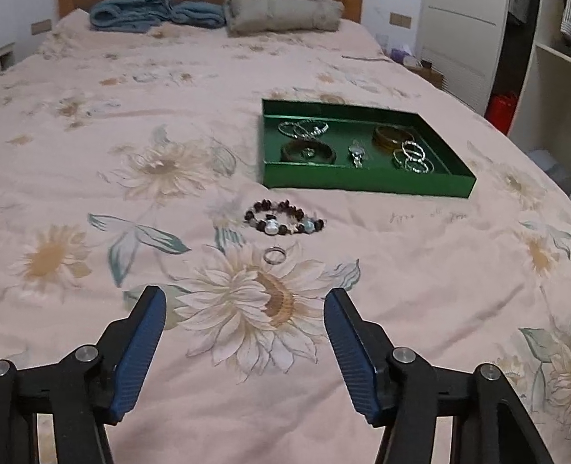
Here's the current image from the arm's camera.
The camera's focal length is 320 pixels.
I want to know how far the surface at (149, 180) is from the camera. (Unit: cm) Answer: 35cm
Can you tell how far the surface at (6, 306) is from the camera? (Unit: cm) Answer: 19cm
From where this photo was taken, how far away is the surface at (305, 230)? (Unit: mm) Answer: 317mm
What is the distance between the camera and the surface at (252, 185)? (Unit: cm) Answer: 36cm
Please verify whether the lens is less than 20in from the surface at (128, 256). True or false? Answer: true
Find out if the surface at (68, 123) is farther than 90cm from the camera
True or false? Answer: false
